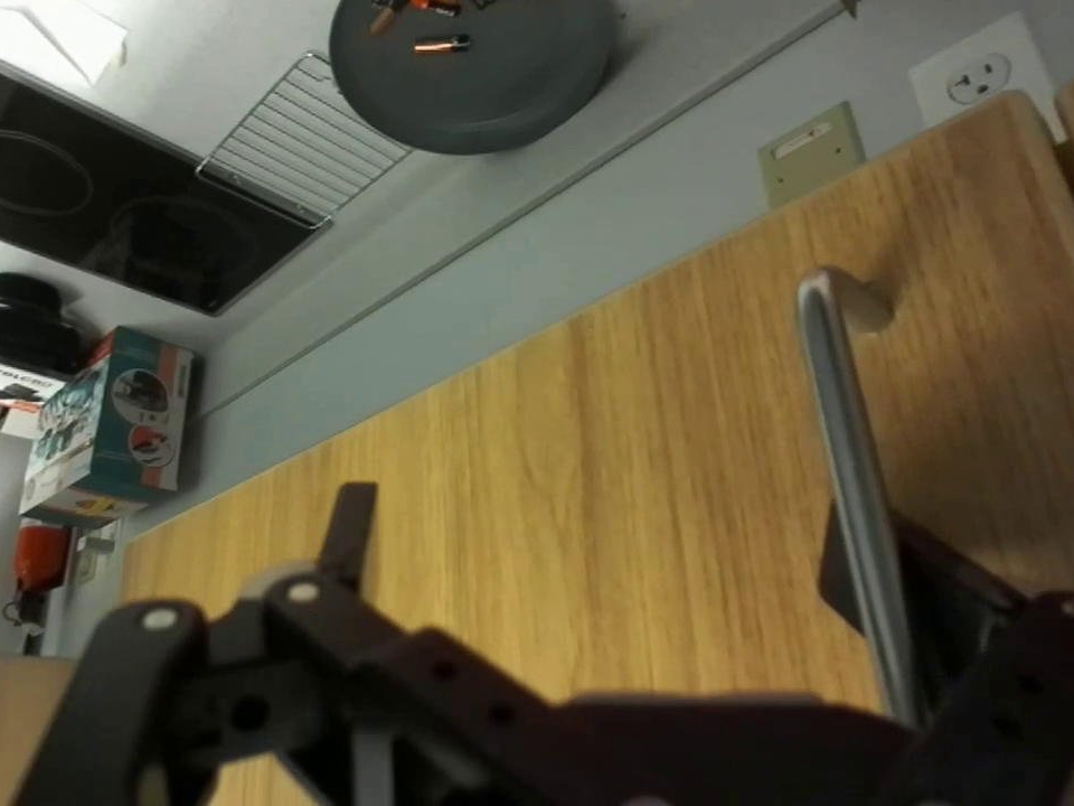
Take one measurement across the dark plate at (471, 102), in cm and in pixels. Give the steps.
Real size ~ 25.4 cm
Edges: (335, 77), (602, 77)
Size in the image = 602 - 335 = 267 px
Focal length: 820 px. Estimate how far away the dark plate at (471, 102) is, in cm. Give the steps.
Distance = focal length * real size / size in the image = 820 * 25.4 / 267 = 78.0 cm
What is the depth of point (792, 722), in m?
0.092
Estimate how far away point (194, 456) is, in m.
1.297
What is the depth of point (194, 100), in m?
0.844
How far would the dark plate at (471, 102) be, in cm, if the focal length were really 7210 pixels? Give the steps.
Distance = focal length * real size / size in the image = 7210 * 25.4 / 267 = 685.9 cm
